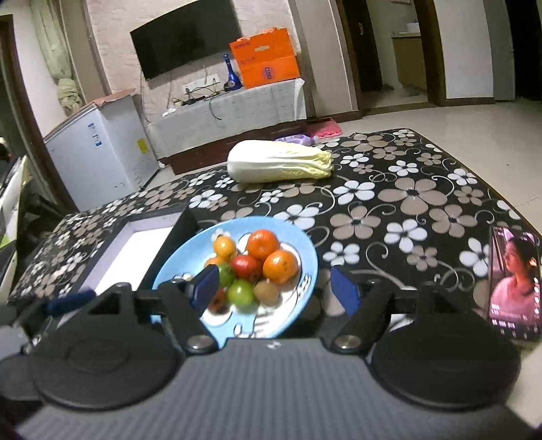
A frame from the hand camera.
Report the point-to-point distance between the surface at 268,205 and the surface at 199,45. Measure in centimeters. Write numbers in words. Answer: One hundred ninety-nine centimetres
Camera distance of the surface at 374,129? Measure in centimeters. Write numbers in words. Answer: One hundred eighty-five centimetres
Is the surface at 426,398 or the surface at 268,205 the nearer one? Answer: The surface at 426,398
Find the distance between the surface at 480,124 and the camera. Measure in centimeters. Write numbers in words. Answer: One hundred fifty-six centimetres
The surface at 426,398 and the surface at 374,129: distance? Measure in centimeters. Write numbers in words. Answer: Two hundred nine centimetres
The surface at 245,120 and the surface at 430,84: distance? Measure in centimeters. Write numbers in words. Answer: Two hundred two centimetres
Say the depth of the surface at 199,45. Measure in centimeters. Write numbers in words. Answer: One hundred seventy-three centimetres
